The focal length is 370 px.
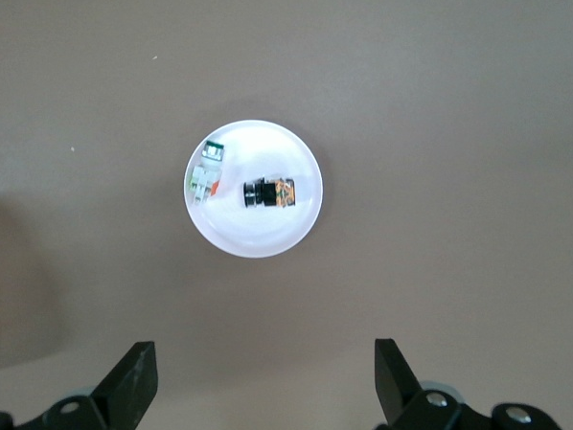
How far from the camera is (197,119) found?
0.491 m

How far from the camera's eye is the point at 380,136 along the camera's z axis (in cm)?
49.2

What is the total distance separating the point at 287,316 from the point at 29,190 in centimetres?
40.7

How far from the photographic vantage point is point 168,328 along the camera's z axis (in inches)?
22.00

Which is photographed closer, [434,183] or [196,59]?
[196,59]

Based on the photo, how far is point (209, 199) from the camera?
1.677 feet

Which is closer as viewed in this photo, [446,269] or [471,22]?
[471,22]

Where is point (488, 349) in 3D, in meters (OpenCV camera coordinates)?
(0.308, 0.205, 0.561)

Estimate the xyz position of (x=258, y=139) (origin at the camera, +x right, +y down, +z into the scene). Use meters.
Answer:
(-0.037, -0.100, 0.491)

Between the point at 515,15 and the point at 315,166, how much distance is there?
31.3 cm

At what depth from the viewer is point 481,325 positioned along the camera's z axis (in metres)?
0.552

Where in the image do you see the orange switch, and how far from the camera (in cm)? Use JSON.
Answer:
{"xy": [268, 192], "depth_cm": 48.2}

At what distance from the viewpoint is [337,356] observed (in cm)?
56.6

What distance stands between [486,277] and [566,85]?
27.7cm

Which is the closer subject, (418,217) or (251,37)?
(251,37)

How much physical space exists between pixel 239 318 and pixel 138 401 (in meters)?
0.430

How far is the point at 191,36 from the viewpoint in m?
0.467

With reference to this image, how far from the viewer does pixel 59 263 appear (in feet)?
1.763
